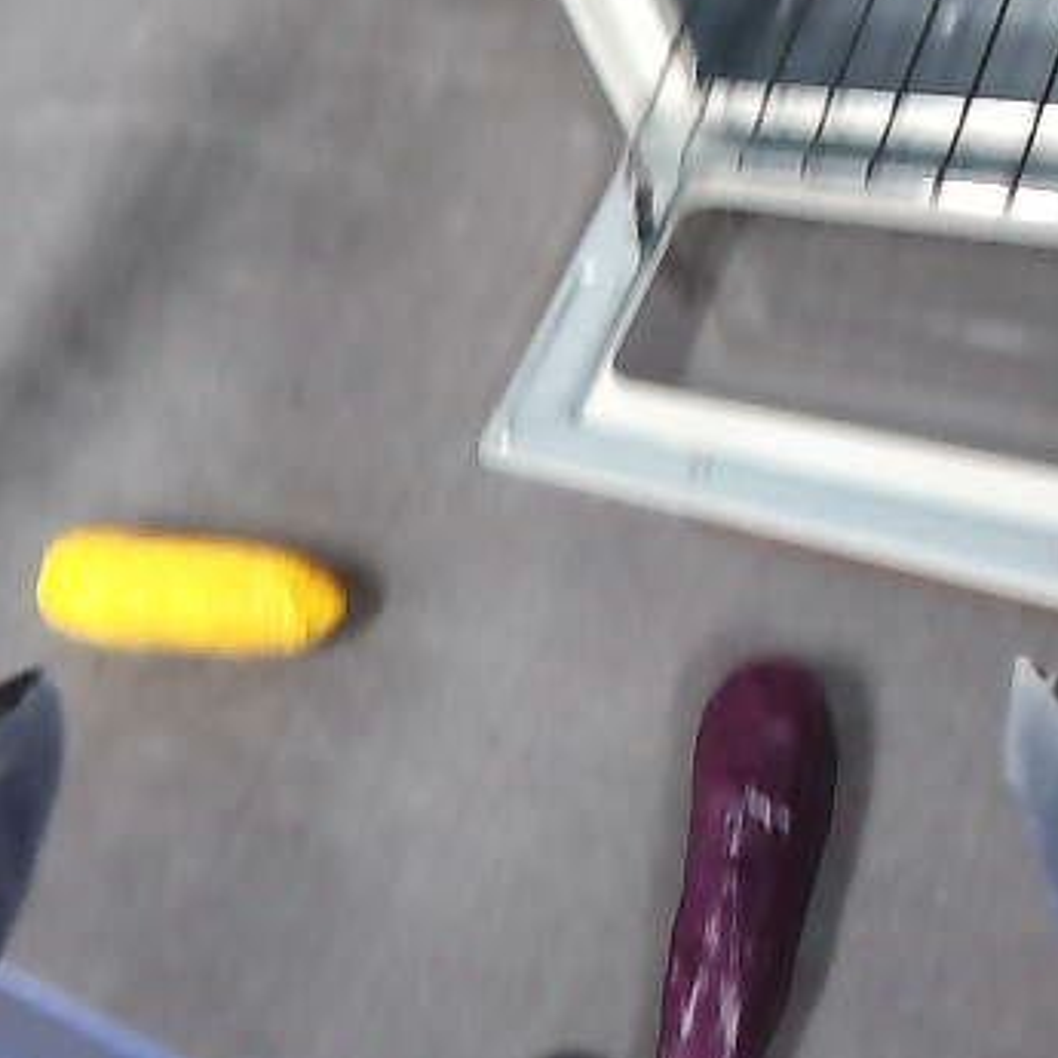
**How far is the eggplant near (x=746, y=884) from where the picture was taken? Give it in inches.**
Roughly 15.6 in.

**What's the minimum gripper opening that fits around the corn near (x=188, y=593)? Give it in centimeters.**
Probably around 4.5 cm.

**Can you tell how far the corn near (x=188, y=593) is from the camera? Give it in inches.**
About 20.0 in from the camera.

